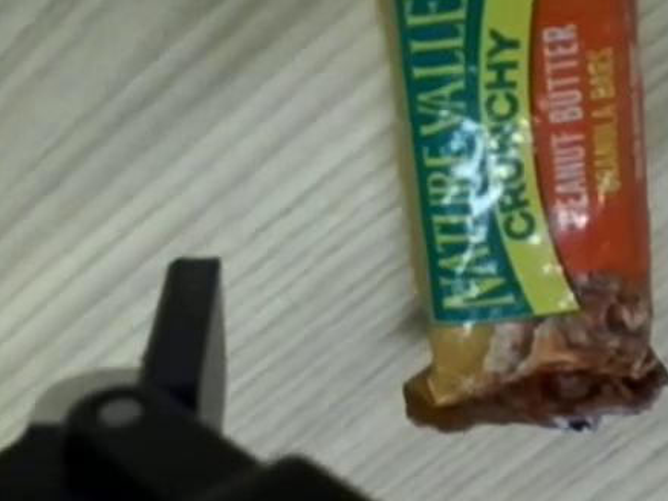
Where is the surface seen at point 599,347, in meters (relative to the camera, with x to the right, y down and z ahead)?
(0.047, 0.017, 0.198)

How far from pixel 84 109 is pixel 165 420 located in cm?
10.6

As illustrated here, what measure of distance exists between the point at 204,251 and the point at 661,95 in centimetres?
9.1

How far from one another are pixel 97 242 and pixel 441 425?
2.90 inches

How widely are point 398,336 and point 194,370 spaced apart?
102 mm

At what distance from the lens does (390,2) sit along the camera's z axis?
0.175 metres

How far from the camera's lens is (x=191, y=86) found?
202 mm

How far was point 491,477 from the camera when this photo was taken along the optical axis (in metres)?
0.239

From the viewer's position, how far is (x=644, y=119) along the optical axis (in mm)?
206

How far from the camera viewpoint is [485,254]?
18.8 cm

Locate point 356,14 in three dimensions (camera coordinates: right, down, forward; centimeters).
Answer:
(0.4, -4.2, 19.7)

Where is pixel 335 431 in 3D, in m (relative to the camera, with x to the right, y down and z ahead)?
(0.000, 0.037, 0.233)

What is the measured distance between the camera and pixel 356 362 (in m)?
0.227

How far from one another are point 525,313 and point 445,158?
32mm

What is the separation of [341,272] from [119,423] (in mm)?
110

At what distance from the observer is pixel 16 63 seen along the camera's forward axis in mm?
200

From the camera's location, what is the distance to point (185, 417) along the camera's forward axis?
112mm

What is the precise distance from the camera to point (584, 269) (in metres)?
0.191
